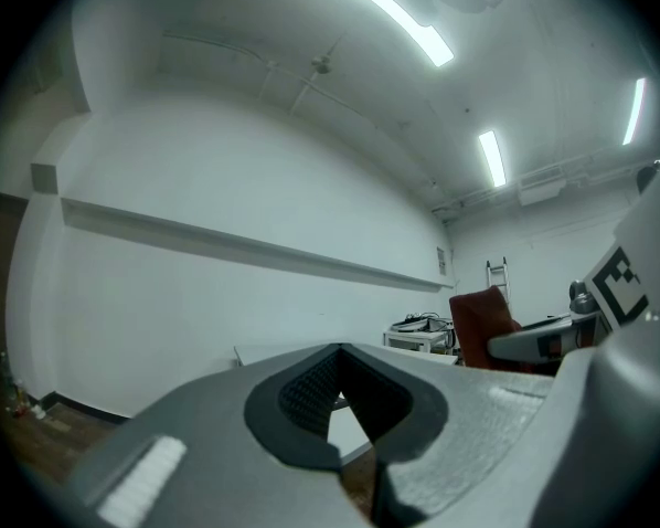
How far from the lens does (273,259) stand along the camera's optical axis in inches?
48.02

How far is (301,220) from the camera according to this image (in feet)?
4.162

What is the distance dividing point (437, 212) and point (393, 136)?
196.6 cm

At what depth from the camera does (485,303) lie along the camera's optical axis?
0.150 meters

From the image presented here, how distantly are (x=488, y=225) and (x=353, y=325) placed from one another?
3.429 metres

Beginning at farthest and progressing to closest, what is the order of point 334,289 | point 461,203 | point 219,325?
1. point 461,203
2. point 334,289
3. point 219,325

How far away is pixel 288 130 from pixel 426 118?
166.2cm

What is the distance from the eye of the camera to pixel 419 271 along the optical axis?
7.171 feet

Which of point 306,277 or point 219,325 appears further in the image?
point 306,277

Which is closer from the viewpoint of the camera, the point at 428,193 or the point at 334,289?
the point at 334,289

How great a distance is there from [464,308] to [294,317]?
3.952 ft

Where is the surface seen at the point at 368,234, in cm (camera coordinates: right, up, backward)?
(39.3, 30.2, -167.4)

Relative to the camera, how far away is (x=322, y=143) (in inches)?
61.85

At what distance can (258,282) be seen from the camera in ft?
3.718

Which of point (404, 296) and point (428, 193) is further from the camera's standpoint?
point (428, 193)

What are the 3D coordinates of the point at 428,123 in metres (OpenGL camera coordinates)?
(1.226, 1.762, -1.501)

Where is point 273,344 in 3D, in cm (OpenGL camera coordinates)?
(-40.7, -57.3, -110.2)

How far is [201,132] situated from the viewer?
88.6cm

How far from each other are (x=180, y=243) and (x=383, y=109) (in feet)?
7.762

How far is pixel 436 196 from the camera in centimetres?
253.5

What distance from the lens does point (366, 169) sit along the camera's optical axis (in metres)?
1.929

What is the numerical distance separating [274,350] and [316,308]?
49.1 cm

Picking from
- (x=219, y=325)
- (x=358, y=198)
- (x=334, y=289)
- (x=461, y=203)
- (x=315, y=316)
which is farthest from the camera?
(x=461, y=203)
